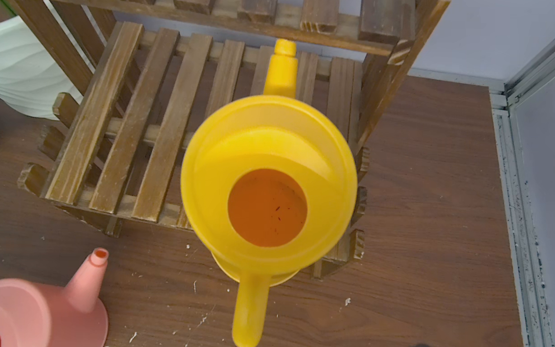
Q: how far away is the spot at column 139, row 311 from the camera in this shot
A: 374 millimetres
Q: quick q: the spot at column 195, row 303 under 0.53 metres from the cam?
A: yes
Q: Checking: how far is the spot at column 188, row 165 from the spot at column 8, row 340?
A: 247 millimetres
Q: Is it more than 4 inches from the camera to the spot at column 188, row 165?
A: yes
